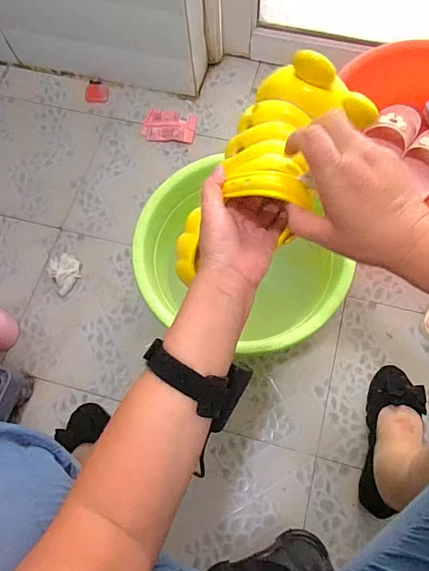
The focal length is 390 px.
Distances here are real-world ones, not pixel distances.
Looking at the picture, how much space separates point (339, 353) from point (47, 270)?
0.594 m

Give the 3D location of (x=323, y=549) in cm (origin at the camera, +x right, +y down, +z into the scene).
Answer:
(17.5, 42.5, 60.8)

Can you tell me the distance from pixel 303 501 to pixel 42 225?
733 millimetres

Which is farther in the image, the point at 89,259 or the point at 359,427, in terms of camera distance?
the point at 89,259

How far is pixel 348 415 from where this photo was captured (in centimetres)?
67.3

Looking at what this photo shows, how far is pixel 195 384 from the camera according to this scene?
32.2 centimetres

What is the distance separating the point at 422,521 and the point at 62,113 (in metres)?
1.017

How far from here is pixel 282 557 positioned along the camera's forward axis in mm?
546

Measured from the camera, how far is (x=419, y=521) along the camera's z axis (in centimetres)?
34.4

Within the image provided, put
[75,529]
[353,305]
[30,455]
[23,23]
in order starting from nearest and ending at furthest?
[75,529], [30,455], [353,305], [23,23]

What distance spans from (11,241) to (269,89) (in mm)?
653

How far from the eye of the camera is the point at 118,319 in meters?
0.760

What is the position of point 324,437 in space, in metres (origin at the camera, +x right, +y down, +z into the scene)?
(0.191, 0.266, 0.665)

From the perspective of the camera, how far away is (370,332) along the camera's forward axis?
2.348 ft

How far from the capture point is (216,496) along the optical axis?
64.5 cm

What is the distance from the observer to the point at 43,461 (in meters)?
0.318

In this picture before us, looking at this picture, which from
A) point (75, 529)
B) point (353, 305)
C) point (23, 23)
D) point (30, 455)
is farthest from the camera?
point (23, 23)

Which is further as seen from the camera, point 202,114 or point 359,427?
point 202,114

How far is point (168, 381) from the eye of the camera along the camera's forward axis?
0.327m

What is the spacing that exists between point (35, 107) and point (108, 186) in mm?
292

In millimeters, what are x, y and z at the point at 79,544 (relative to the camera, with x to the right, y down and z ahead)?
(-90, 174, 258)

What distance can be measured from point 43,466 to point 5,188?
2.454ft

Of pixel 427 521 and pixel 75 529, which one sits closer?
pixel 75 529
